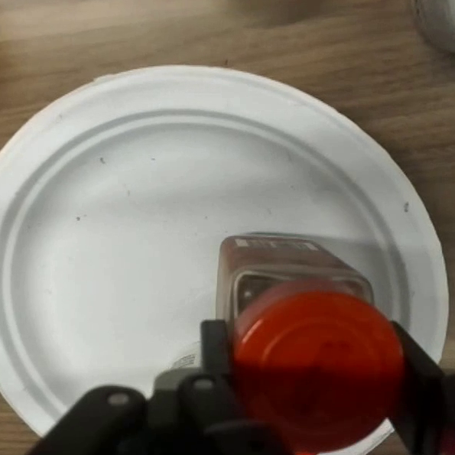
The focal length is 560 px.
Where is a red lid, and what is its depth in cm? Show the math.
Position in the image: (317, 346)
Edges: (245, 309), (384, 418)
Size in the image = √((384 - 245)² + (418 - 309)²) = 177 px
Actual size ≈ 4.5 cm
Depth = focal length × actual size / size in the image = 560 × 4.5 / 177 = 14.2 cm
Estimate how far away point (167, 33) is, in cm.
22.2
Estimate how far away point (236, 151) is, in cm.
23.5
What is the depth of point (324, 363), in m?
0.14
